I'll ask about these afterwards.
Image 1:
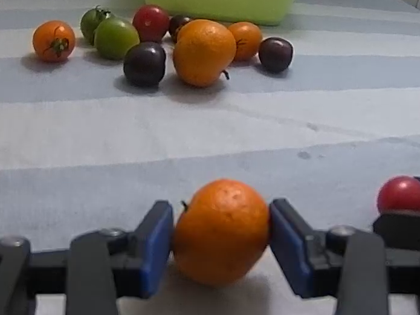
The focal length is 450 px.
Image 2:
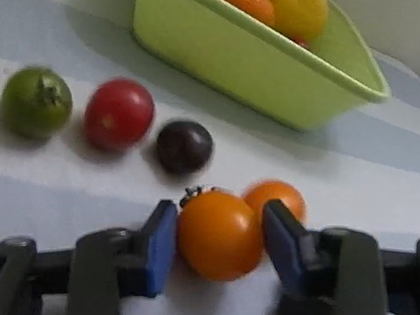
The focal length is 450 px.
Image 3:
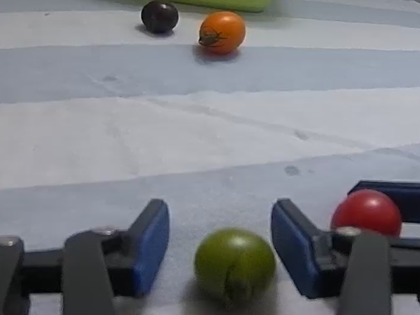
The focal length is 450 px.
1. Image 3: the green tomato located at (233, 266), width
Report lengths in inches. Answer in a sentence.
From the image, the width of the green tomato located at (233, 266) is estimated at 1.0 in.
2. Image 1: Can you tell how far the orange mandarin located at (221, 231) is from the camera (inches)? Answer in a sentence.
From the lens, the orange mandarin located at (221, 231) is about 5.2 in away.
